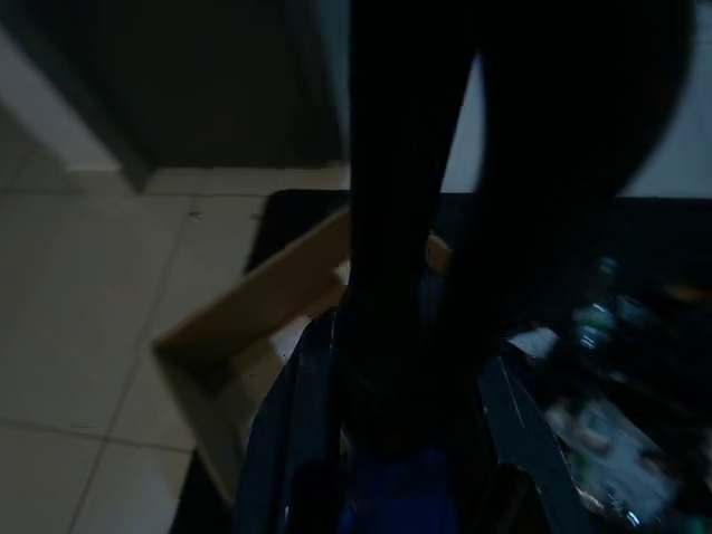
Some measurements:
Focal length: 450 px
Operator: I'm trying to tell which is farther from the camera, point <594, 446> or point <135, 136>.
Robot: point <135, 136>
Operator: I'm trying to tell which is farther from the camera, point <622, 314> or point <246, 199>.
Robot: point <246, 199>
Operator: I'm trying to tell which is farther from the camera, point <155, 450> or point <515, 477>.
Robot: point <155, 450>
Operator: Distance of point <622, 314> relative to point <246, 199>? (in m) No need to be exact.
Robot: 0.66 m
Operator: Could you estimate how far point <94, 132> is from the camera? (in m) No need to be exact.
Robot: 0.82 m
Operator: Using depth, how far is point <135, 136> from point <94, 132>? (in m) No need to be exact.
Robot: 0.08 m
